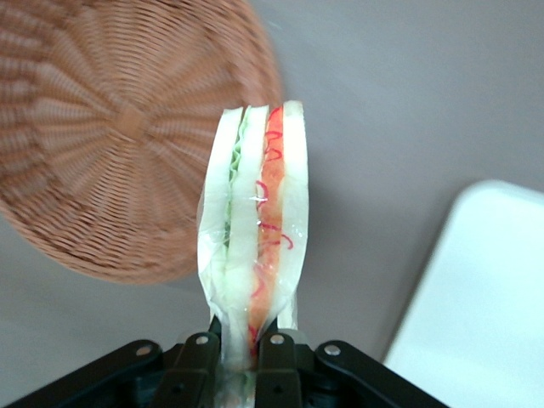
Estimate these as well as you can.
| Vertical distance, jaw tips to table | 177 millimetres |
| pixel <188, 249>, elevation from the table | 46 millimetres |
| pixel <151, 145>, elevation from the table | 16 millimetres |
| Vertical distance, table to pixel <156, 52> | 15 millimetres |
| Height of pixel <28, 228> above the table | 54 millimetres |
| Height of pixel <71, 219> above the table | 27 millimetres |
